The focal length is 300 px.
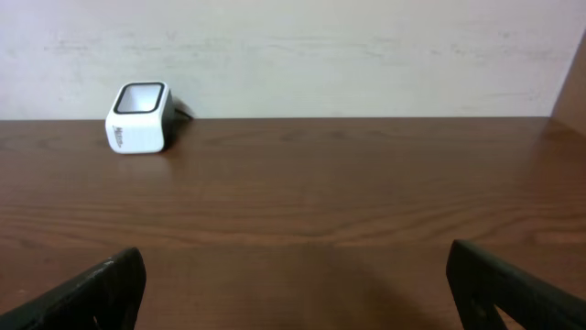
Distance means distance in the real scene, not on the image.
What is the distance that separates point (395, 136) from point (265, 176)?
0.260m

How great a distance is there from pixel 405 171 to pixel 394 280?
198 mm

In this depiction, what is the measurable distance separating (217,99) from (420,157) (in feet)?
1.281

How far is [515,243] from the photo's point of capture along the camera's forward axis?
316mm

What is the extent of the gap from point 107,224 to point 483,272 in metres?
0.383

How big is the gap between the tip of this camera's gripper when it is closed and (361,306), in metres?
0.196

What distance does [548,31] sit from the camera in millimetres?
531

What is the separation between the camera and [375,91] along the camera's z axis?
0.584 m

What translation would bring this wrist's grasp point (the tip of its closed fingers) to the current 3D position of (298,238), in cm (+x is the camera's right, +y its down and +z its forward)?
(0.9, 4.7, 23.1)

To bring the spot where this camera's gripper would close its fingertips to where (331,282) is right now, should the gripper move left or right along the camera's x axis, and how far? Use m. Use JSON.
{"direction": "right", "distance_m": 0.039}

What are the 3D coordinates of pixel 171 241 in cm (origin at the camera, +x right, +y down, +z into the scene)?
(-13.0, 8.5, 32.5)

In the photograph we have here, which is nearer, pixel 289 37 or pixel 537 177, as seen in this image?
pixel 537 177

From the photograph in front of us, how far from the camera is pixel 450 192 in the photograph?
15.45 inches

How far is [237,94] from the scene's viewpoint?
0.587m

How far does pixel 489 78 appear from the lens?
0.572 meters

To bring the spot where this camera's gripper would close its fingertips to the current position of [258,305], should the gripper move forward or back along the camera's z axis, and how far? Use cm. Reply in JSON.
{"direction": "forward", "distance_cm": 16.5}

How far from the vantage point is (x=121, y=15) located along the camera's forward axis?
0.509m

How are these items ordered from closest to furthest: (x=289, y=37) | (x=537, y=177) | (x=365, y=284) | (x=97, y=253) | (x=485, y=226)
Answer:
(x=365, y=284)
(x=97, y=253)
(x=485, y=226)
(x=537, y=177)
(x=289, y=37)

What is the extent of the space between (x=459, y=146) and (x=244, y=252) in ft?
1.331

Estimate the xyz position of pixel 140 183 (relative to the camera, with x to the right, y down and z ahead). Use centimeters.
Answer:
(-21.3, 2.8, 42.0)

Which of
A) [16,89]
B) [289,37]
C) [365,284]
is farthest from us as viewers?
[16,89]

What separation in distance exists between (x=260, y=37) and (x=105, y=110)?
0.351 m

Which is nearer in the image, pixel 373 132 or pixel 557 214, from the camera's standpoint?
pixel 557 214

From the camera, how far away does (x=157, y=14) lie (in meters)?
0.510

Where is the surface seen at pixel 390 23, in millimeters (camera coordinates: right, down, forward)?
(177, -248, 522)

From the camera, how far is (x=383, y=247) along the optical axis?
31.3 centimetres

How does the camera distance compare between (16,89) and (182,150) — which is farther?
(16,89)
